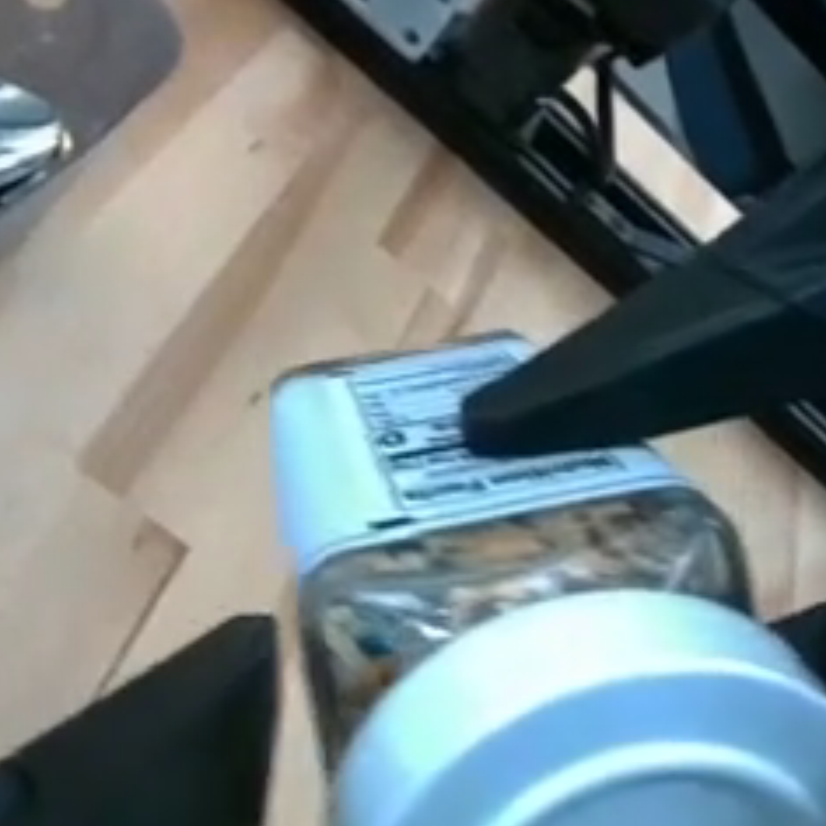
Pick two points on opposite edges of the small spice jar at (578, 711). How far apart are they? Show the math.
True size ≈ 4.2 cm
Opposite edges: (322, 746), (815, 680)
Apparent size = √((815 - 322)² + (746 - 680)²) = 497 px
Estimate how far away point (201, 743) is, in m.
0.08
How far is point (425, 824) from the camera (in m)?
0.08
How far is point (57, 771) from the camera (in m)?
0.07
